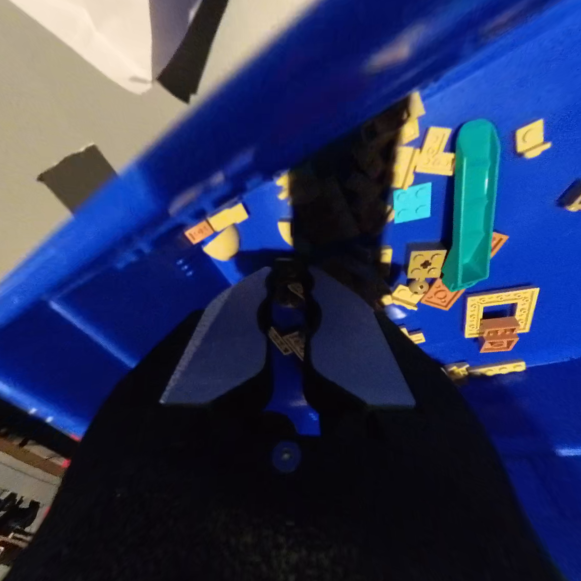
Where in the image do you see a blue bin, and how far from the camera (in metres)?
(283, 110), 0.037 metres

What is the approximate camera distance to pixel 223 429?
0.06 meters

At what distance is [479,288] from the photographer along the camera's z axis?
0.14 m

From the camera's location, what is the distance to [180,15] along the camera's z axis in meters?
0.07

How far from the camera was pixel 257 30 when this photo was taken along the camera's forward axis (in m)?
0.09

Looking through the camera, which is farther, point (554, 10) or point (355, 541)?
point (554, 10)

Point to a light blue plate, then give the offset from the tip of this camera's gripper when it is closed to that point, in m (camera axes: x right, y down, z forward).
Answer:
(411, 202), offset (0.057, -0.030, -0.029)

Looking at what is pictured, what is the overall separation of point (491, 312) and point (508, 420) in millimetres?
72

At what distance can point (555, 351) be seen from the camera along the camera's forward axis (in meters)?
0.15

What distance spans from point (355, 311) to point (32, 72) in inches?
6.99

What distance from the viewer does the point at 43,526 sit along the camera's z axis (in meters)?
0.04

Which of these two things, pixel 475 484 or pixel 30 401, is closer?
pixel 475 484

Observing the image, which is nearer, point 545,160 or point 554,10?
point 554,10

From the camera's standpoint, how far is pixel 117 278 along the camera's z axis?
0.10 m

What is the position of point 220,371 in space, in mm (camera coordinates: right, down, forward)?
(-20, 23, 71)

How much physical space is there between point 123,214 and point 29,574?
0.194ft

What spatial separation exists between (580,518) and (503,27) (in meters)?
0.21

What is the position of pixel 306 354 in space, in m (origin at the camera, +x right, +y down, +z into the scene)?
(0.005, 0.020, 0.077)

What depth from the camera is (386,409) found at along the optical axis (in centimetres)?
6.2
